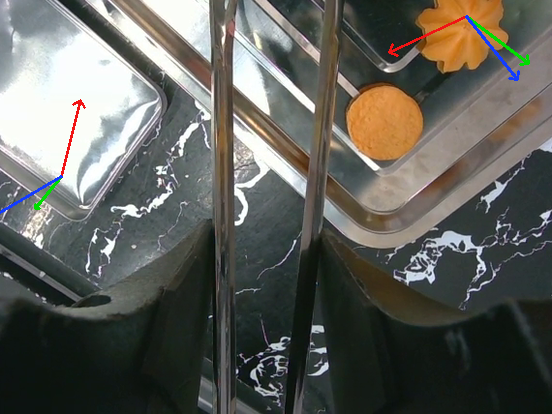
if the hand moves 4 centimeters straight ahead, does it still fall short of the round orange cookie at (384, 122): Yes.
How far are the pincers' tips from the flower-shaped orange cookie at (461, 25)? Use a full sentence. Measured from the fingertips, the flower-shaped orange cookie at (461, 25) is 14.7 centimeters away.
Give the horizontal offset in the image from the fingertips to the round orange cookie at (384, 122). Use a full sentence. Centering the tool tip on the round orange cookie at (384, 122) calls for a sideways translation of 6.8 centimeters right.
